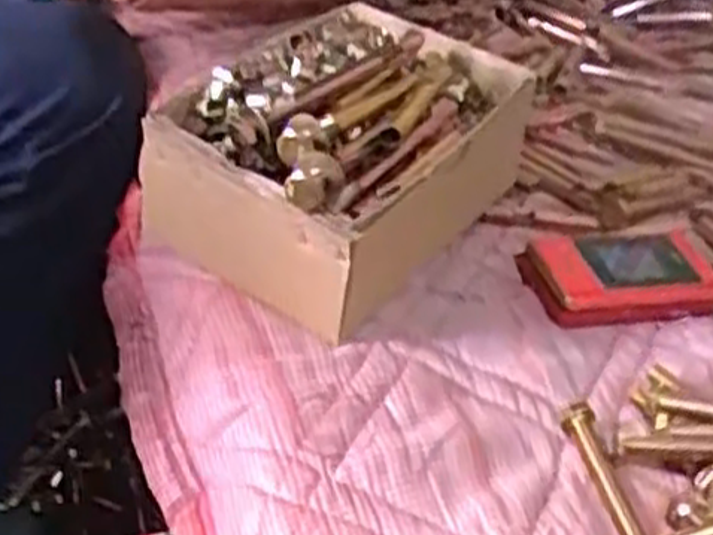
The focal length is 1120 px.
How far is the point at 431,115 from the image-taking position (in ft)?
1.900

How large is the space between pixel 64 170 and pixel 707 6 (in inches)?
20.79

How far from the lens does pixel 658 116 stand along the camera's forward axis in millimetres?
816

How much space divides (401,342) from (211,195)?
4.56 inches

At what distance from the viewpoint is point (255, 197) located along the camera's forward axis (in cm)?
51.9

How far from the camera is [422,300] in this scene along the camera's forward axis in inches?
22.83

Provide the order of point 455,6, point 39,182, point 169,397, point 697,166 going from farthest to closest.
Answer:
1. point 455,6
2. point 697,166
3. point 39,182
4. point 169,397

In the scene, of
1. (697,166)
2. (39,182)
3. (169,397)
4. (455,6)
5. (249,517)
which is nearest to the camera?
(249,517)

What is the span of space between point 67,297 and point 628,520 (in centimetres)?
39.9

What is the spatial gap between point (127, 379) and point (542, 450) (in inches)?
8.00

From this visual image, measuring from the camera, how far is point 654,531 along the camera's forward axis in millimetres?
495

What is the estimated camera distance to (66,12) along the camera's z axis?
0.705 metres

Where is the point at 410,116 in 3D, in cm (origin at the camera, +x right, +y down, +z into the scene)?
(2.7, -7.6, 57.0)

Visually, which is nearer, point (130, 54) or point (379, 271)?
point (379, 271)

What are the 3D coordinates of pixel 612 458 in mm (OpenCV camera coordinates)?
(118, 88, 512)

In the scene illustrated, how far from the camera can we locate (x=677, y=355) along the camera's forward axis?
0.588m

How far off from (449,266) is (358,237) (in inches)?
4.83

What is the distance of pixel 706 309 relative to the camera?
61.8 cm

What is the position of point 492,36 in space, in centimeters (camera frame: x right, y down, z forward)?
(10.1, -17.1, 84.2)

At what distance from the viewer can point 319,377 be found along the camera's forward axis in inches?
20.17

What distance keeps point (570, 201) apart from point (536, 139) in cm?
5.2

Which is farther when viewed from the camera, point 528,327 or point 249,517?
point 528,327

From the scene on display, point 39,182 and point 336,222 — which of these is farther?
point 39,182
